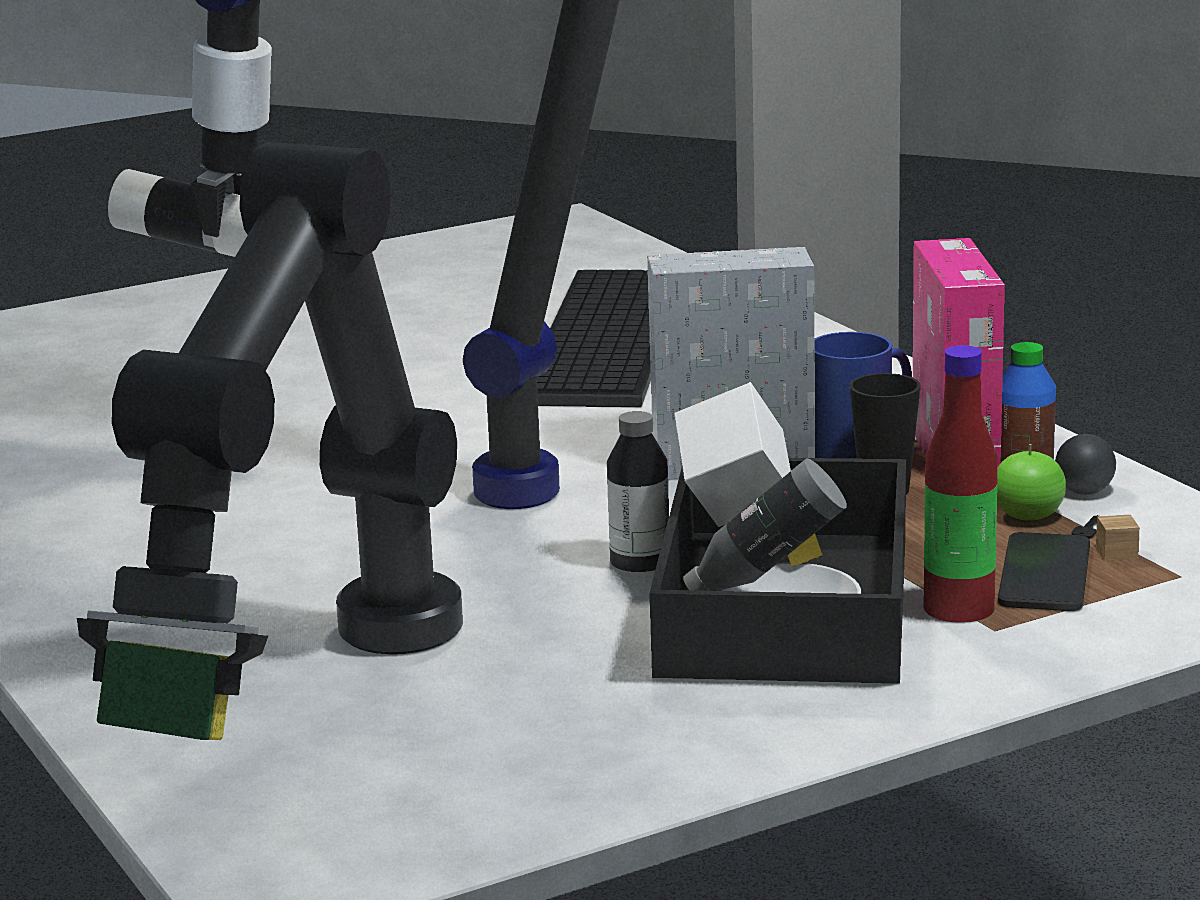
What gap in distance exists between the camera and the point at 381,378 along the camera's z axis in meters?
2.069

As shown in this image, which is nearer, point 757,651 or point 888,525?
point 757,651

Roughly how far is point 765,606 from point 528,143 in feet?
14.064

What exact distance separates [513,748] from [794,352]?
620 mm

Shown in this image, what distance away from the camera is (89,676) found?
2.146 m

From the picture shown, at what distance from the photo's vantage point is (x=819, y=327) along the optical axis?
2918 mm

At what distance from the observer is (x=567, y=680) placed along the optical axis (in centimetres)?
210.9

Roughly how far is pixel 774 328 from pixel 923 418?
0.191m

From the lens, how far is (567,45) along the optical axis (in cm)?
226.4

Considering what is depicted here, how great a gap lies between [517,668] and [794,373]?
1.624 ft

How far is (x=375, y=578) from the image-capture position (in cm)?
216.5

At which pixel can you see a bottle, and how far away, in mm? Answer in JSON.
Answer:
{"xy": [960, 499], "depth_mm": 2143}

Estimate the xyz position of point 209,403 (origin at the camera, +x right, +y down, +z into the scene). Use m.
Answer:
(-0.274, -0.033, 1.821)

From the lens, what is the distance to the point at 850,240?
401.3cm

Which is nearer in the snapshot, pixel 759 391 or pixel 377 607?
pixel 377 607

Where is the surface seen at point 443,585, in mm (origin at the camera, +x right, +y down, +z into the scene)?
(-133, 115, 2207)

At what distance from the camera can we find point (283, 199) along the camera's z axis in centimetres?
194.8

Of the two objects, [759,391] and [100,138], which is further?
[100,138]
